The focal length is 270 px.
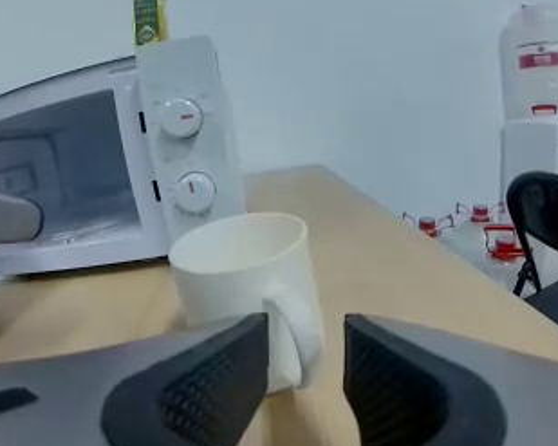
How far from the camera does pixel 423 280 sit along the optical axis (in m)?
0.234

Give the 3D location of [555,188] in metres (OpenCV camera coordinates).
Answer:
(0.471, -0.040, 0.334)

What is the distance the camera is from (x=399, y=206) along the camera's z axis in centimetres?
103.2

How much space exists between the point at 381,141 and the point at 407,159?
132 millimetres

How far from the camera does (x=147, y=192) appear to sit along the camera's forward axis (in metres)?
0.302

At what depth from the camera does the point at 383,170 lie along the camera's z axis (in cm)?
98.0

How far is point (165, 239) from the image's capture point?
0.322 meters

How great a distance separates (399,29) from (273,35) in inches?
19.16

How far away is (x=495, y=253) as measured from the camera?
2.204ft

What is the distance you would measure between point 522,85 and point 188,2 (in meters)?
1.367

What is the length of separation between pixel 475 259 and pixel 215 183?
2.679 ft

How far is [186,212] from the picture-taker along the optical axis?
0.276 metres

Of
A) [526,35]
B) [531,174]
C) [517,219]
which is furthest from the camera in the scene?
[526,35]

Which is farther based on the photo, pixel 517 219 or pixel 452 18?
pixel 452 18

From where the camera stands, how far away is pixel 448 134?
3.095 ft

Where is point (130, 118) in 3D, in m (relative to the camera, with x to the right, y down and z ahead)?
(-0.168, -0.111, 0.273)

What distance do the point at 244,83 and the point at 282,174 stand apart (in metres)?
0.347

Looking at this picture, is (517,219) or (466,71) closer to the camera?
(517,219)

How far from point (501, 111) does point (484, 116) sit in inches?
4.21

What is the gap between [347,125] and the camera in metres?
0.918

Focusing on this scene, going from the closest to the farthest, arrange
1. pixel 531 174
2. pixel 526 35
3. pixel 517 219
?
pixel 531 174, pixel 517 219, pixel 526 35

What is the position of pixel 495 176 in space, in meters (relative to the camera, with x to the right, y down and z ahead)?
(0.987, -0.184, 1.014)

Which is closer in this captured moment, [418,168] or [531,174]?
[531,174]
